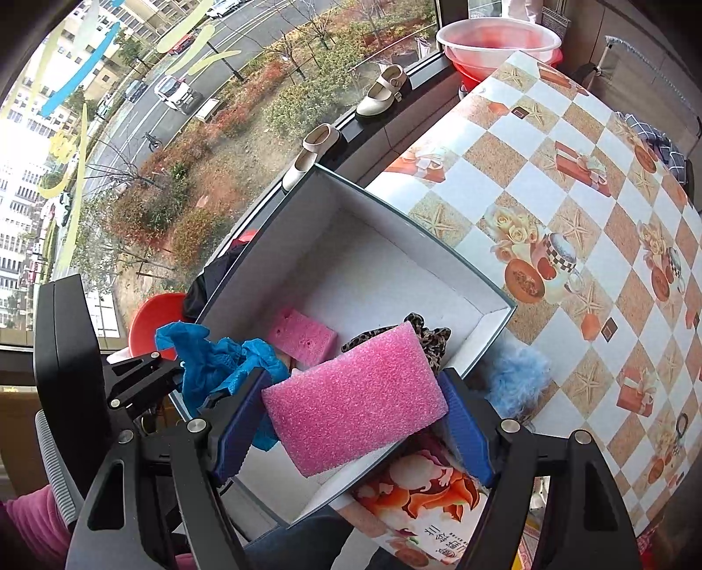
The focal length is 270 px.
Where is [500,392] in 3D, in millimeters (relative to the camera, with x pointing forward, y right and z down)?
(213, 135, 85)

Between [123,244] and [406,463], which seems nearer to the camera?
[406,463]

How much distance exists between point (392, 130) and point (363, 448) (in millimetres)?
979

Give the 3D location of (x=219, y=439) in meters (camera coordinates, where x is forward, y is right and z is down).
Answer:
(0.066, -0.041, 0.042)

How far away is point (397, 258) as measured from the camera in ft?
0.939

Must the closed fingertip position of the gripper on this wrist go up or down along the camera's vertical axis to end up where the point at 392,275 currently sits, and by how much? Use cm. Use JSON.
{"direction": "up", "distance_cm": 6.3}

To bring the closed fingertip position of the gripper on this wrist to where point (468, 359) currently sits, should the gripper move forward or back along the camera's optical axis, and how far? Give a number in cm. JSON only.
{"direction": "forward", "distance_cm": 5.7}

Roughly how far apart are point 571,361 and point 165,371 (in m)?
0.379

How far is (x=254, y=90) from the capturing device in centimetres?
169.3

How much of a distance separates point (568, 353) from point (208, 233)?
1.838 m

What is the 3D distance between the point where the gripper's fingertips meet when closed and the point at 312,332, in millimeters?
159

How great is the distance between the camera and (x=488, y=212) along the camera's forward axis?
26.7cm

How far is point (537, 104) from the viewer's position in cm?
25.0

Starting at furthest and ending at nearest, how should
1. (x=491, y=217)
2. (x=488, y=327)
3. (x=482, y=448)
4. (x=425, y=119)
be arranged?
(x=425, y=119) > (x=491, y=217) > (x=488, y=327) > (x=482, y=448)

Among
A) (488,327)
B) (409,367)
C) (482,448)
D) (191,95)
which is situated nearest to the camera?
(482,448)

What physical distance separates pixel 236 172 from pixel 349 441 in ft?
6.226

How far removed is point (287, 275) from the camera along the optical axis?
0.312 metres

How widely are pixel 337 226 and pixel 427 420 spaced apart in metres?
0.256

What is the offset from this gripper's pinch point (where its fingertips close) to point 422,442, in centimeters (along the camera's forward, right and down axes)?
(8.1, 5.9, 8.9)

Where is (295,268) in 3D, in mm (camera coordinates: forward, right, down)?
(315, -70, -37)

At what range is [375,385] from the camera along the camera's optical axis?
9.9cm

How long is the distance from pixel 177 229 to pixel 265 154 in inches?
33.07

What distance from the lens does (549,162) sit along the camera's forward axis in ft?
0.808

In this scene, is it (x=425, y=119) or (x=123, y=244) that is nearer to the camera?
(x=425, y=119)

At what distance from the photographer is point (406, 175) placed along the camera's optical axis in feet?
0.970

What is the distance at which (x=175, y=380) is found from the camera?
0.152m
